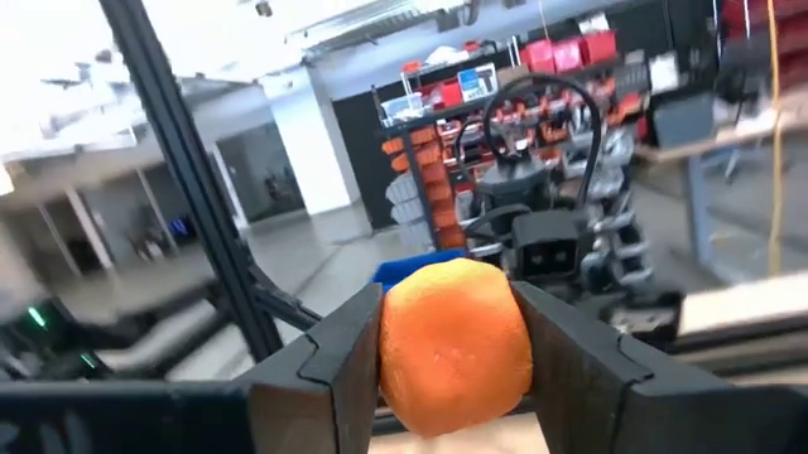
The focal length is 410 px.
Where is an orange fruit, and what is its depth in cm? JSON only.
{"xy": [452, 332], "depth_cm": 8.9}
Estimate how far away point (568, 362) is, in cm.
7.3
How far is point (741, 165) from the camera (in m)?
3.569
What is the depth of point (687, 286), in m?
2.077
